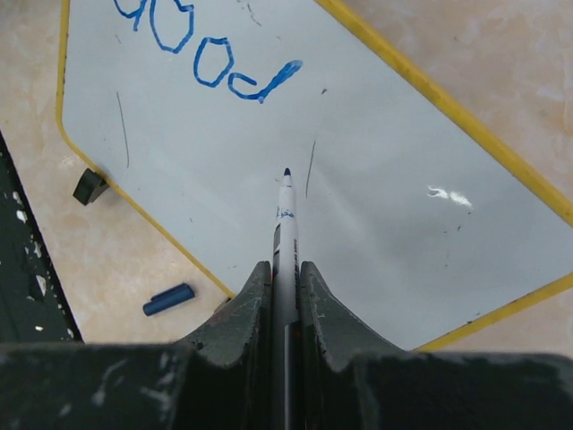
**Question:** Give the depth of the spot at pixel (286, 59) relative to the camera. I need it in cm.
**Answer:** 17.7 cm, roughly.

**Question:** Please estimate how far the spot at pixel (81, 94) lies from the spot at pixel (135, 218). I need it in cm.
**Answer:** They're about 10.7 cm apart.

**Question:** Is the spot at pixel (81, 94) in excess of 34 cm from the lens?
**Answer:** No

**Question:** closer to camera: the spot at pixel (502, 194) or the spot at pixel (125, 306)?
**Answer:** The spot at pixel (502, 194) is nearer the lens.

